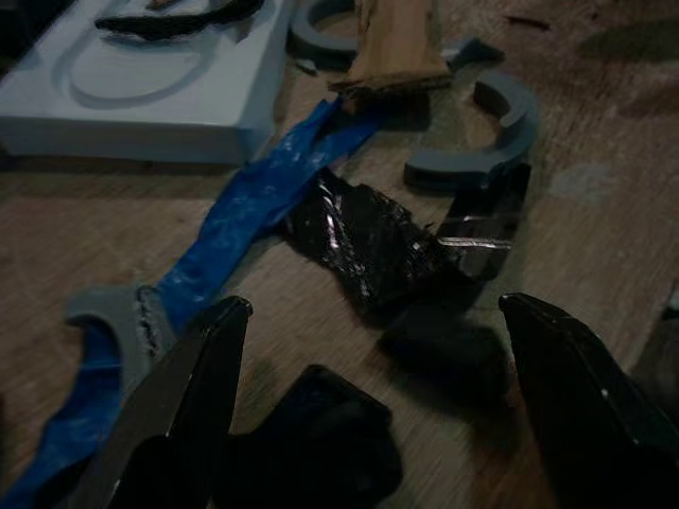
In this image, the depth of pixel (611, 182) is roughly 158 millimeters.
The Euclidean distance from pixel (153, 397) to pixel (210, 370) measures 11 millimeters.
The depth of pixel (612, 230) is 146 millimeters.
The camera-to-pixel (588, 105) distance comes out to 183 millimeters.
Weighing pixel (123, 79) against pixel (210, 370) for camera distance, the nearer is pixel (210, 370).
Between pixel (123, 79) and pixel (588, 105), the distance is 192 millimeters.
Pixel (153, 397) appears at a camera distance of 68 millimeters.
